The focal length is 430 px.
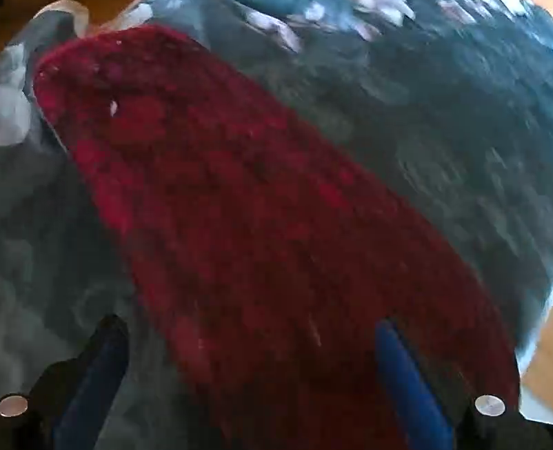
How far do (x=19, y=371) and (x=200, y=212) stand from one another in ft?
0.292

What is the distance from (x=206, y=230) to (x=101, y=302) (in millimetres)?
48

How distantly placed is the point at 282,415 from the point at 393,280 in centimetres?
6.5

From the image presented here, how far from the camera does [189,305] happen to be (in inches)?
5.20

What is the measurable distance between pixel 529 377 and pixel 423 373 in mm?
2908

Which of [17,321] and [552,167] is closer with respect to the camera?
[17,321]

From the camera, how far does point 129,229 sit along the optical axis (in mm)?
144

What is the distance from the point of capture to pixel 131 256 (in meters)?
0.140

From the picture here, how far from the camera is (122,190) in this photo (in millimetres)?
151

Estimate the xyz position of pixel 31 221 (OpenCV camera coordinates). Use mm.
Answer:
(-103, -1, 158)

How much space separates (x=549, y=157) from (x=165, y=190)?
0.352m

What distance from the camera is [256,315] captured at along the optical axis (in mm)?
132

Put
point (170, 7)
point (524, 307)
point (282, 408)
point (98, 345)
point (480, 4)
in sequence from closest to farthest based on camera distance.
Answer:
point (98, 345)
point (282, 408)
point (524, 307)
point (170, 7)
point (480, 4)

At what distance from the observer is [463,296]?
0.160 metres

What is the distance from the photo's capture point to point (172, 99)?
7.23 inches

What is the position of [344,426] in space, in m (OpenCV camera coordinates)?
(0.020, 0.059, 0.115)

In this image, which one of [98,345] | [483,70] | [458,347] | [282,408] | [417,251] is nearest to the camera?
[98,345]

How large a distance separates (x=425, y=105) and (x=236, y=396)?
0.852ft

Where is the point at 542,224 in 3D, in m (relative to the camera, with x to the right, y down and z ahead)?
(0.186, 0.001, 0.256)

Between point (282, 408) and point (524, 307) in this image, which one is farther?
point (524, 307)

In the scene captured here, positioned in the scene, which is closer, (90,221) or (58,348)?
(58,348)

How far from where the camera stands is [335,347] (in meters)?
0.129

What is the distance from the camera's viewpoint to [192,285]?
13.5 cm
